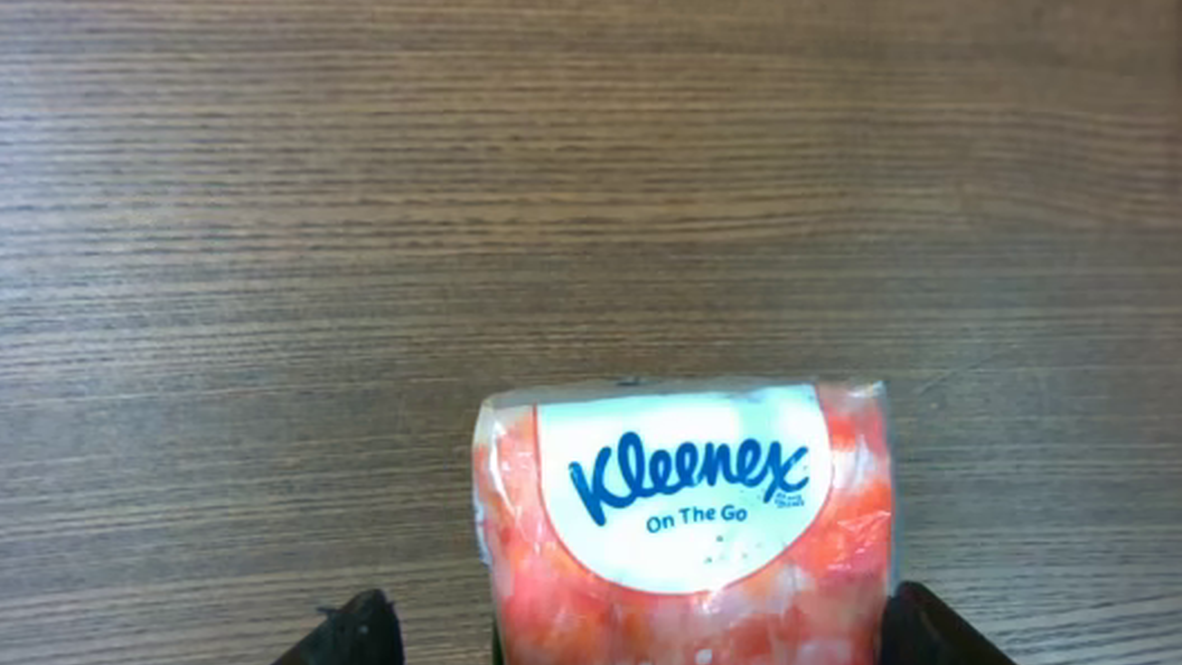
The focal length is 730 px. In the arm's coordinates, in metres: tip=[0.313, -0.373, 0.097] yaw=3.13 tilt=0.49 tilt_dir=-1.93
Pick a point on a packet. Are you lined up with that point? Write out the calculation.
Packet: pixel (686, 504)
Going straight down, the gripper lands at: (652, 630)
Error right in the picture ≈ 0.001 m
Error up in the picture ≈ 0.019 m
Picture right, in the arm's axes = (cos(yaw), sin(yaw)) = (cos(3.13), sin(3.13)) = (-1.000, 0.012)
Picture up, in the arm's axes = (-sin(yaw), cos(yaw)) = (-0.012, -1.000)
Move = error right * picture right + error up * picture up = 0.001 * (-1.000, 0.012) + 0.019 * (-0.012, -1.000) = (-0.001, -0.019) m
Goal = tip + move = (0.313, -0.373) + (-0.001, -0.019) = (0.312, -0.392) m
Distance to move = sqrt((-0.001)^2 + (-0.019)^2) = 0.019 m
Lined up (within 0.02 m)? 0.019 < 0.02, so yes
